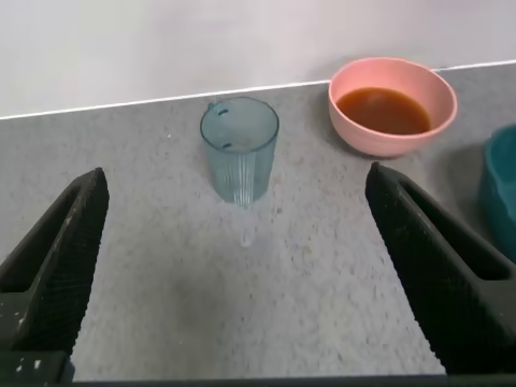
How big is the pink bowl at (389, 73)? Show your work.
Physical span ≈ 14.3 cm
Edge pixels: (329, 107), (456, 107)
Span in the image = 456 - 329 = 127 px
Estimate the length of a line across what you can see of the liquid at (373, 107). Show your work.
Physical span ≈ 11.5 cm
Edge pixels: (340, 99), (429, 121)
Span in the image = √((429 - 340)² + (121 - 99)²) = 92 px
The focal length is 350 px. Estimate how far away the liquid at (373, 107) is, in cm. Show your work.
Distance from the camera = focal length · physical span / span in the image = 350 · 11.5 / 92 = 43.8 cm
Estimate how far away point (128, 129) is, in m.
0.54
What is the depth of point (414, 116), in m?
0.46
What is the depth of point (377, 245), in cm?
39.1
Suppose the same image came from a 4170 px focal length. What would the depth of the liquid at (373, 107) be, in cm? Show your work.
Distance from the camera = focal length · physical span / span in the image = 4170 · 11.5 / 92 = 521.2 cm
